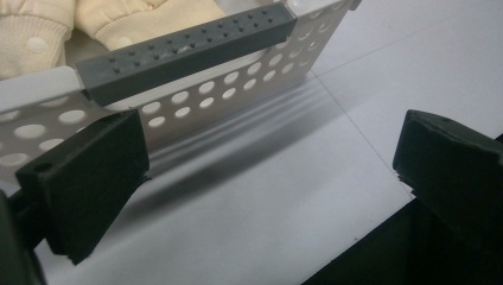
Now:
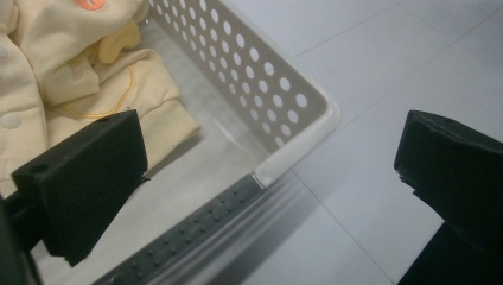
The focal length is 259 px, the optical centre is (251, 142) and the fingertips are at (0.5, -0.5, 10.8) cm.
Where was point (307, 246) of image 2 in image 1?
[325, 147]
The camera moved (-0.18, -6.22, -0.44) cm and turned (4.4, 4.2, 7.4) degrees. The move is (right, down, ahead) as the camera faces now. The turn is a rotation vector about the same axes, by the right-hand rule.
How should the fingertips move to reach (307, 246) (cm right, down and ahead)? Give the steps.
Same point in image 1: (325, 147)
Lens distortion: small
Without the rotation = (325, 147) rotated by (-4.4, -4.2, -7.4) degrees = (306, 158)
Disparity in y = 158 − 246 = -88 px
Pixels from centre = 158 − 142 = 16 px
Depth = (focal length × move down − pixels from centre × move ahead) / disparity = (259 × (-6.22) − 16 × (-0.44)) / (-88) = (-1610.98 − (-7.04)) / (-88) = -1603.94 / (-88) = 18.2 cm
Right of the camera = (x − centre x) × depth / focal length = (307 − 251) × 18.2 / 259 = 3.9 cm
Down from the camera = (y − centre y) × depth / focal length = (246 − 142) × 18.2 / 259 = 7.3 cm
From the fingertips = (right, down, depth) − fingertips = (3.9, 7.3, 18.2) − (0.5, -0.5, 10.8) = (3.4, 7.8, 7.4) cm
Between the fingers? no
